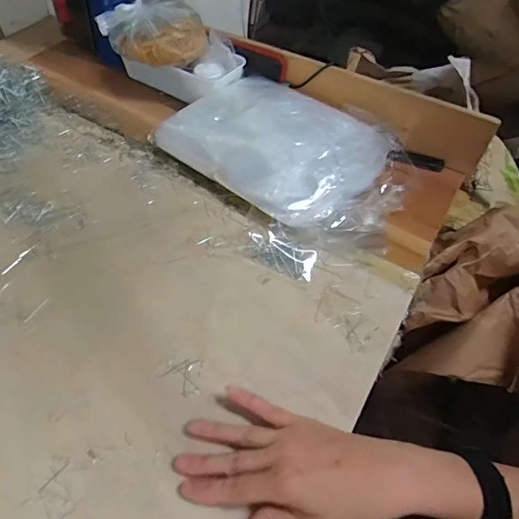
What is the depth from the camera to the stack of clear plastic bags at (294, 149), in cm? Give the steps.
Edges: (183, 108), (396, 207)
True size across the view ≈ 31.5 cm
Size in the image = √((396 − 183)² + (207 − 108)²) = 235 px
Focal length ≈ 440 px
Depth = focal length × true size / size in the image = 440 × 31.5 / 235 = 59.0 cm
